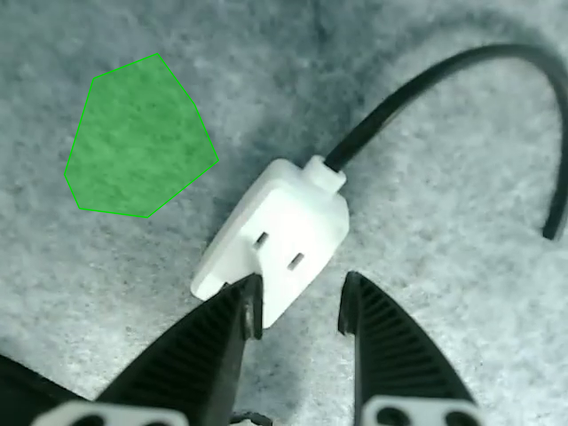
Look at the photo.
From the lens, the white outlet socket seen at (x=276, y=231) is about 12.0 cm away.
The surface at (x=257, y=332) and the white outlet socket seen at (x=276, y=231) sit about 3.0 cm from each other.
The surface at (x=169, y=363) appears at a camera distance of 8.7 cm.
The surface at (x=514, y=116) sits 10.6 cm from the camera.
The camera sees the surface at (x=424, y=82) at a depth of 10.3 cm.
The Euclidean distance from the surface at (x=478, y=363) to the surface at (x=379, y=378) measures 9.7 cm.
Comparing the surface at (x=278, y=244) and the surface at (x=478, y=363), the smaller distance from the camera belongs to the surface at (x=278, y=244).
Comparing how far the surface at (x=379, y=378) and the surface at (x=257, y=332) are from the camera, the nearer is the surface at (x=379, y=378).
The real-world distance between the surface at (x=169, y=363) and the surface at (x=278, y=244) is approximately 4.8 cm.
